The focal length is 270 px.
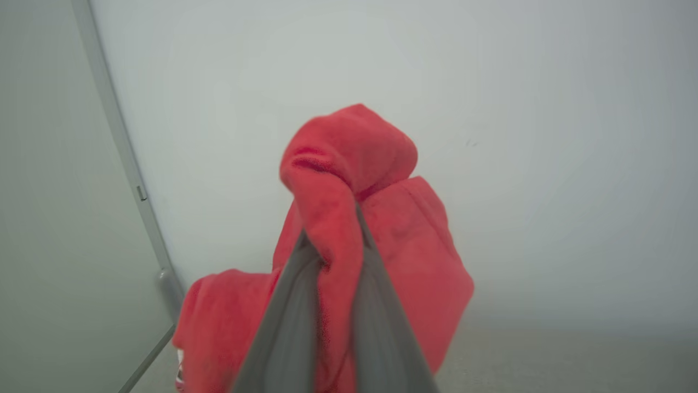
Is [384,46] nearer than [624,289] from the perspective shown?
Yes

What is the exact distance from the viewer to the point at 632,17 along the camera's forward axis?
34.5 cm

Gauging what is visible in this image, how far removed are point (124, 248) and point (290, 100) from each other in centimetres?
47.4

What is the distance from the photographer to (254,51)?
0.46 meters

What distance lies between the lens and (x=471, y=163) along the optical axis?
465 millimetres

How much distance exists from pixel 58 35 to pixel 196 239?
463mm

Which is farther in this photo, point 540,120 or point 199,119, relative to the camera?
point 199,119

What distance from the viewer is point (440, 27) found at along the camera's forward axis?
1.297 feet

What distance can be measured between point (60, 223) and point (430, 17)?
2.269ft

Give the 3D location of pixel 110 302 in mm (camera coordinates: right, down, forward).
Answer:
(-488, 217, 529)

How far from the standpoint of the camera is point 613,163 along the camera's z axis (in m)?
0.42

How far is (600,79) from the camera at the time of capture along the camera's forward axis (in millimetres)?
384

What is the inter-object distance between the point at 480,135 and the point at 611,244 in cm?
32.8

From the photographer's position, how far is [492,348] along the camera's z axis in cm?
39.2

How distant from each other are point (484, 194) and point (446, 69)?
22.7cm

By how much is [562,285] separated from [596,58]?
1.367 feet

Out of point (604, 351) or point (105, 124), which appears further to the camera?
point (105, 124)

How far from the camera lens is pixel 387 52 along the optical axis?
422 millimetres

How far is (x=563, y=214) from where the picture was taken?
472mm

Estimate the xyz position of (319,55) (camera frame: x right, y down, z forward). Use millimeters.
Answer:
(-50, -238, 440)

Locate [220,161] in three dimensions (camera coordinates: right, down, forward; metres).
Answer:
(-0.267, -0.072, 0.552)
